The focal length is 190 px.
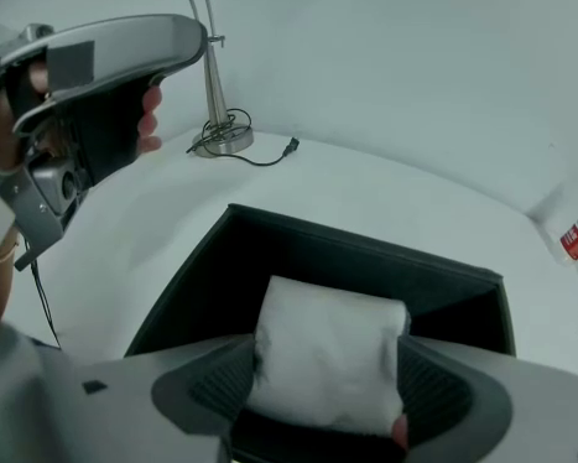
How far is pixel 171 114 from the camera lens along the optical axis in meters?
0.528

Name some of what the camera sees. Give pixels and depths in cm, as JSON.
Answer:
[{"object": "box", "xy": [337, 254], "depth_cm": 11.8}, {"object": "tissue", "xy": [328, 344], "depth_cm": 8.3}]

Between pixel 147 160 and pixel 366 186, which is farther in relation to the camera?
pixel 147 160

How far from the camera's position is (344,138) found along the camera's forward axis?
0.417m

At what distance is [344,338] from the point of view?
0.083 metres

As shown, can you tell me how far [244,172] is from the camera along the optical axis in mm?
356

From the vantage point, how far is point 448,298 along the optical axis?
0.098m

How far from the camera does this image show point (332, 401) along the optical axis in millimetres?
67

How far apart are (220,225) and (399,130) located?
409 millimetres

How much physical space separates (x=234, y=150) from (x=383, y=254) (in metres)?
0.410

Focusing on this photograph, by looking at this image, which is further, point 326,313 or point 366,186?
point 366,186

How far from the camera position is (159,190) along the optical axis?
34.8 centimetres

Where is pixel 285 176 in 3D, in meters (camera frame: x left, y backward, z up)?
(0.008, -0.337, 0.100)

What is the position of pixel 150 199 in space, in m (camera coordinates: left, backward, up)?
(0.271, -0.330, 0.064)

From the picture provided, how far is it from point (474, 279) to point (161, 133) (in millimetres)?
785

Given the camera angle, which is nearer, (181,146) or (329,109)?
(329,109)

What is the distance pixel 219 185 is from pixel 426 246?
352mm

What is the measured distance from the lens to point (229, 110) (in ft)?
1.621
